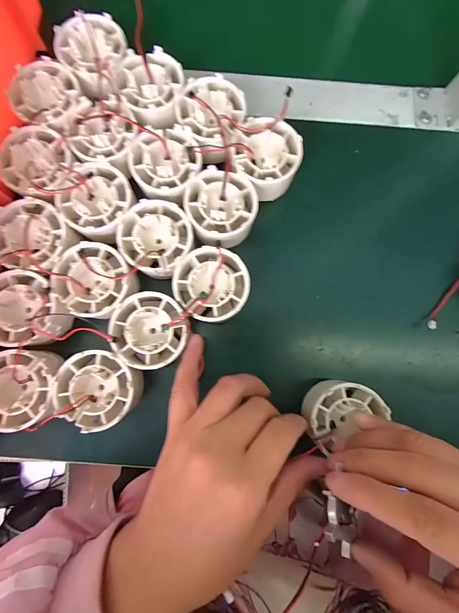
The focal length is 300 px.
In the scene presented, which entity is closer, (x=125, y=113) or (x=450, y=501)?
(x=450, y=501)

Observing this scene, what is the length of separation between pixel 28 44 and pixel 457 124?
36.9cm

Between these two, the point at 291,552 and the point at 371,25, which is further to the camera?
the point at 371,25

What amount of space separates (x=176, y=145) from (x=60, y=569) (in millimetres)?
286

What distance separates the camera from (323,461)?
0.181m

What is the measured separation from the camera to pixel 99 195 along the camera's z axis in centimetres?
22.8

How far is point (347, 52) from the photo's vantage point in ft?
2.084

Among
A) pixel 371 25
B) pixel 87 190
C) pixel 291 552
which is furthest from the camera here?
pixel 371 25

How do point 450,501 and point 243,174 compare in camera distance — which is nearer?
point 450,501

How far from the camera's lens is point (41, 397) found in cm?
19.9

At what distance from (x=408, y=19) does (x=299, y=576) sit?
83.5cm

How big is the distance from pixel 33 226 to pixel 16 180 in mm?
43

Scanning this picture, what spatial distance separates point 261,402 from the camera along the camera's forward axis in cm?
18.4

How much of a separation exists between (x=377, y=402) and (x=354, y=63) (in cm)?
75.3

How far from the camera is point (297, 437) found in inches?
6.89

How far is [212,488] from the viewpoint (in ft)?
0.477

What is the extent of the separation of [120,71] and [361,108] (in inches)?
8.26

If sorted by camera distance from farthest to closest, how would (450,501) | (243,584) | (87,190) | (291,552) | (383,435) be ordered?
(291,552)
(87,190)
(243,584)
(383,435)
(450,501)

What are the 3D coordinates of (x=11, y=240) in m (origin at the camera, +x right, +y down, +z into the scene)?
(-0.150, -0.046, 0.206)

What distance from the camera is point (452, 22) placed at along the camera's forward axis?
512mm

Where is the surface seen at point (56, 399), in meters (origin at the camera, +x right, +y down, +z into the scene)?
(-0.114, 0.062, 0.199)

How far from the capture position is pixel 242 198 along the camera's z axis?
0.218 m

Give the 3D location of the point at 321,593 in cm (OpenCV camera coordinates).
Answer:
(5.9, 18.4, 19.3)
